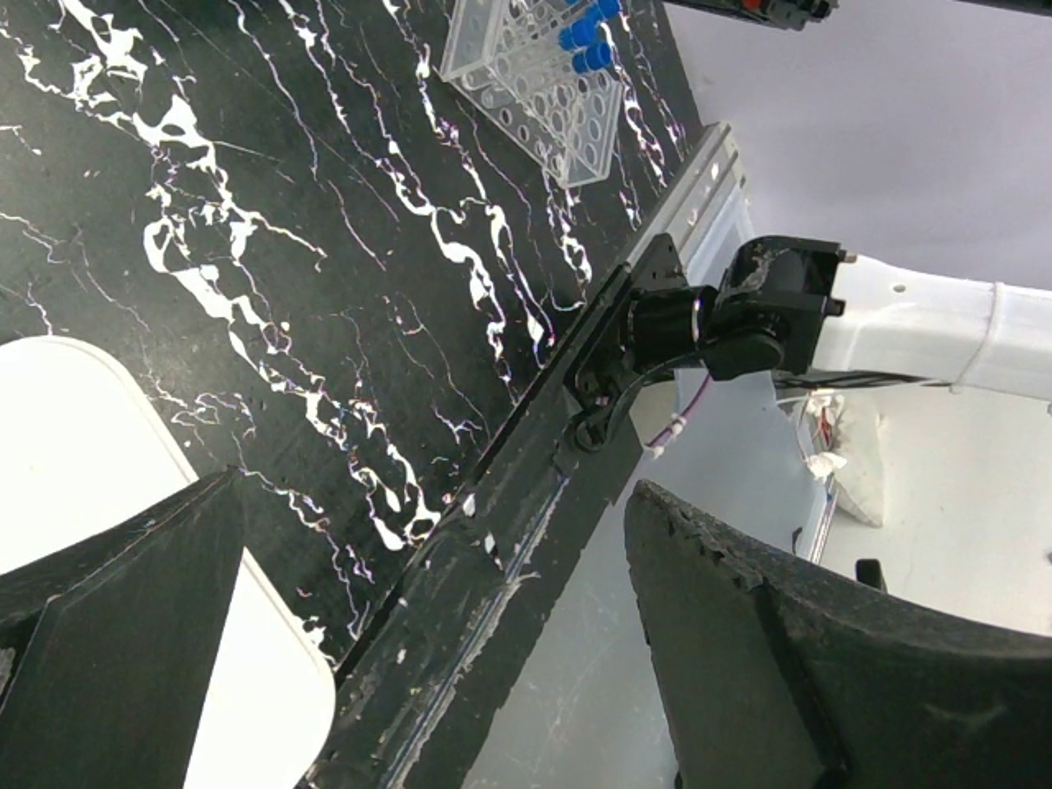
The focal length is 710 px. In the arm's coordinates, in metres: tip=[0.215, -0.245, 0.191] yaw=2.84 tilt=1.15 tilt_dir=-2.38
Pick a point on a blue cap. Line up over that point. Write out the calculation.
Blue cap: pixel (595, 58)
Going straight down, the gripper lands at: (100, 463)
Gap right in the picture ≈ 0.225 m
Gap up in the picture ≈ 0.218 m
Picture right, in the arm's axes = (cos(yaw), sin(yaw)) = (cos(2.84), sin(2.84)) = (-0.955, 0.297)
Picture up, in the arm's axes = (-sin(yaw), cos(yaw)) = (-0.297, -0.955)
Move = gap right × picture right + gap up × picture up = 0.225 × (-0.955, 0.297) + 0.218 × (-0.297, -0.955) = (-0.280, -0.141) m
Target = tip + move = (0.215, -0.245) + (-0.280, -0.141) = (-0.065, -0.386) m
Distance to move = √((-0.280)² + (-0.141)²) = 0.313 m
Lined up before moving (within 0.02 m)? 0.313 ≥ 0.02, so no
